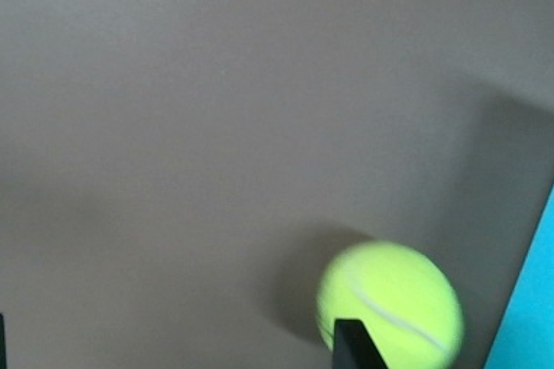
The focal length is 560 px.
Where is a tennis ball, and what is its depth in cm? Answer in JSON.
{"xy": [385, 284], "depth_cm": 26.5}
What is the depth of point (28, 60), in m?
0.303
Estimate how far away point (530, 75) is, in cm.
30.7
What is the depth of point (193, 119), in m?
0.305
